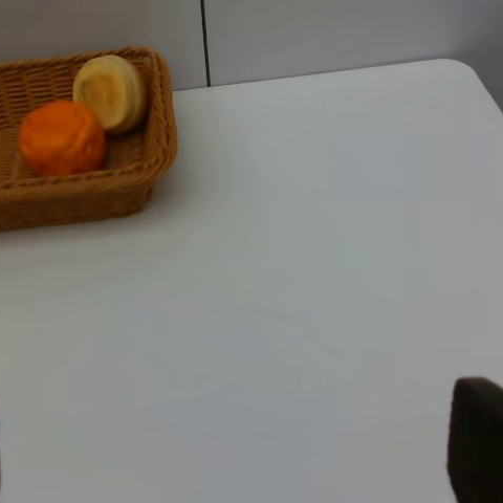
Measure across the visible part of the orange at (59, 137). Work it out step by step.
Actual size ≈ 7.1 cm
Endpoints: (19, 143), (103, 132)
Size in the image = sqrt((103 - 19)^2 + (143 - 132)^2) = 85 px
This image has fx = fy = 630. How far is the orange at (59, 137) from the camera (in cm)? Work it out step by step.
Distance = focal length * actual size / size in the image = 630 * 7.1 / 85 = 52.6 cm
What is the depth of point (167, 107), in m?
0.548
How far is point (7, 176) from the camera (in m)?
0.582
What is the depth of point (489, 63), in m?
0.697
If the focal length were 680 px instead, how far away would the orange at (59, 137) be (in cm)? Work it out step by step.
Distance = focal length * actual size / size in the image = 680 * 7.1 / 85 = 56.8 cm
